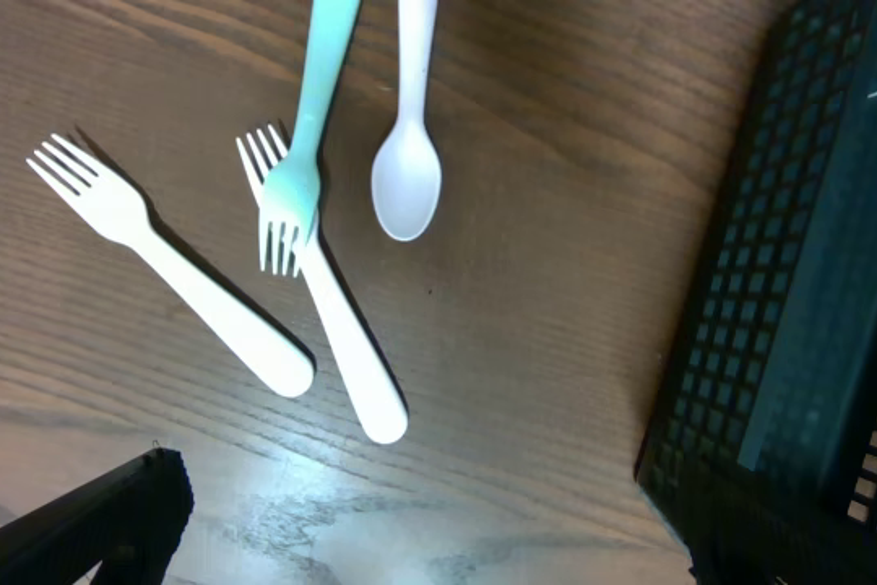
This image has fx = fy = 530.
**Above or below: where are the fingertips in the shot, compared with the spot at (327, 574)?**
Above.

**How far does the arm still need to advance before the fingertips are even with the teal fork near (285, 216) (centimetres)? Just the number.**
16.1

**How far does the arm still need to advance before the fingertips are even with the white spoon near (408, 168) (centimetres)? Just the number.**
18.2

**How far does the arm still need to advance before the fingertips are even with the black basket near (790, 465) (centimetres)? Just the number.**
13.8

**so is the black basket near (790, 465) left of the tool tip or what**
No.

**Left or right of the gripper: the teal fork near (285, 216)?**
left

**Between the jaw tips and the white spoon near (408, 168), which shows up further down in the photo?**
The jaw tips.

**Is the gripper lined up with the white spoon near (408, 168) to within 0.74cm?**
No.

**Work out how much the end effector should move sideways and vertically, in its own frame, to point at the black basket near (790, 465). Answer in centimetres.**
right: 19.2 / down: 13.1

